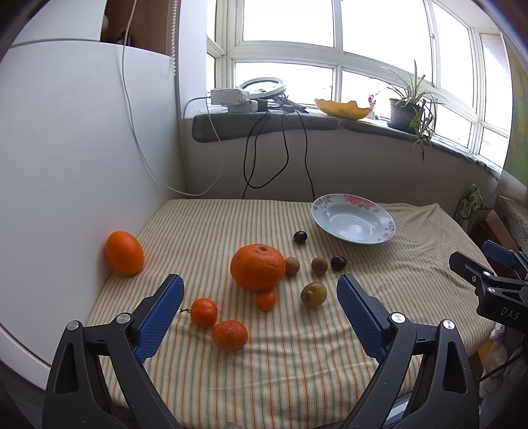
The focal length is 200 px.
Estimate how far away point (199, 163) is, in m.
0.582
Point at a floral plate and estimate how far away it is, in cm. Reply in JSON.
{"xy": [350, 218], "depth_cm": 41.0}
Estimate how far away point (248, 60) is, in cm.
97.5
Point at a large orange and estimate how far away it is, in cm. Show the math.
Position in the image: (257, 265)
Opposite edges: (230, 264), (284, 270)
Apparent size = √((284 - 230)² + (270 - 264)²) = 54 px
Physical size ≈ 7.1 cm
Depth = focal length · physical size / apparent size = 200 · 7.1 / 54 = 26.3 cm
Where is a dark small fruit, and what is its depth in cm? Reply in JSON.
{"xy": [338, 262], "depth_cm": 29.1}
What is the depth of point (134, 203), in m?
0.353
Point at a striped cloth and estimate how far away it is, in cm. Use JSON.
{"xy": [301, 371], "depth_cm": 16.9}
